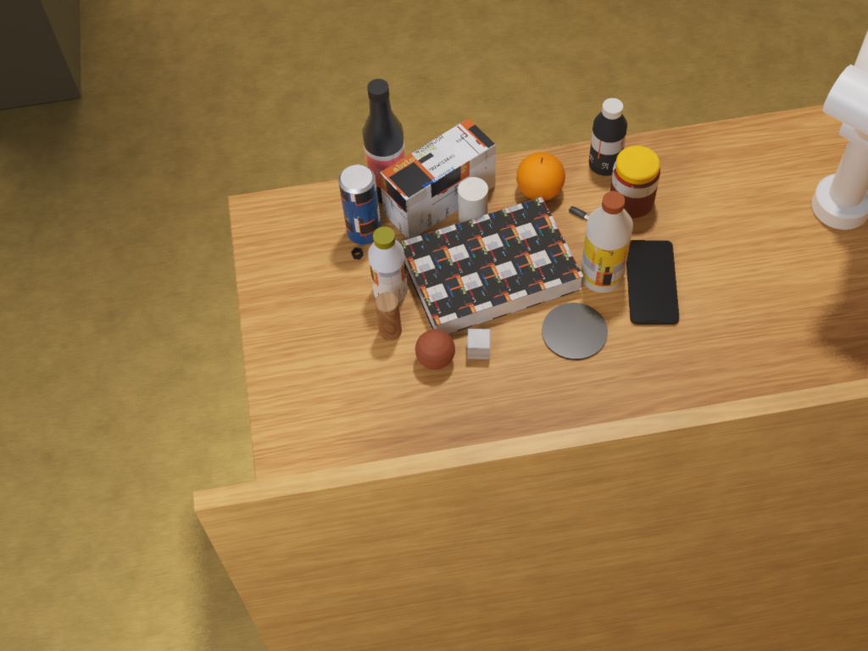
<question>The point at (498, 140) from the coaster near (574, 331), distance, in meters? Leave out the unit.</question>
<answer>1.27</answer>
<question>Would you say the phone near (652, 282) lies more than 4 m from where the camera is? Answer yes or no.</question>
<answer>no</answer>
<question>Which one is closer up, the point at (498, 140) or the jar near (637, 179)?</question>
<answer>jar near (637, 179)</answer>
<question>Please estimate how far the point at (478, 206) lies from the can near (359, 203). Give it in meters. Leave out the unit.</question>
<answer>0.18</answer>
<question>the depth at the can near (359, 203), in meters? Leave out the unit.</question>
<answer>1.70</answer>
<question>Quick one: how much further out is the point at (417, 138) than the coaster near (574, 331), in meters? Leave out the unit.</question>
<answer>1.20</answer>
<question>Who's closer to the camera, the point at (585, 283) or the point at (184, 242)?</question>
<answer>point at (585, 283)</answer>
